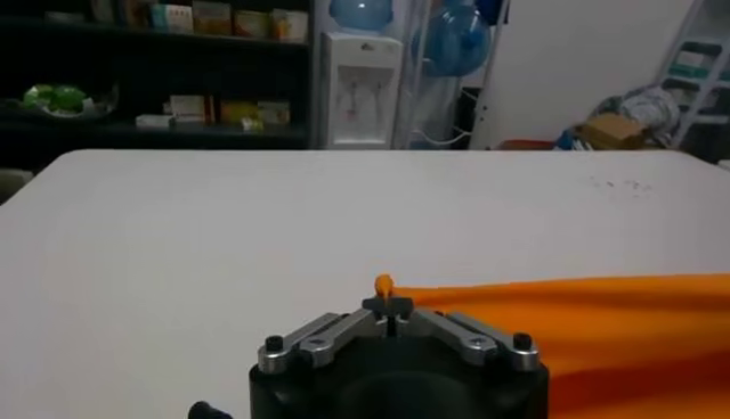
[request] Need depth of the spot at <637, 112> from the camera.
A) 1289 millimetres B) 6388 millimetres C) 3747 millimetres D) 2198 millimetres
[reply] D)
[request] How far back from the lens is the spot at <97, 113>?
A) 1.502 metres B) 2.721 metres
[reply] A)
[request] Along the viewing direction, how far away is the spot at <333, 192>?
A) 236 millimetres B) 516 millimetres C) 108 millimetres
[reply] B)
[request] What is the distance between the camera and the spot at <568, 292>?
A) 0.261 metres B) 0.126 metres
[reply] A)
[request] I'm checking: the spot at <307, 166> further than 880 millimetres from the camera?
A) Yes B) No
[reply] B)
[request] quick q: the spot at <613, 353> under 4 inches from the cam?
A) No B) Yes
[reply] A)
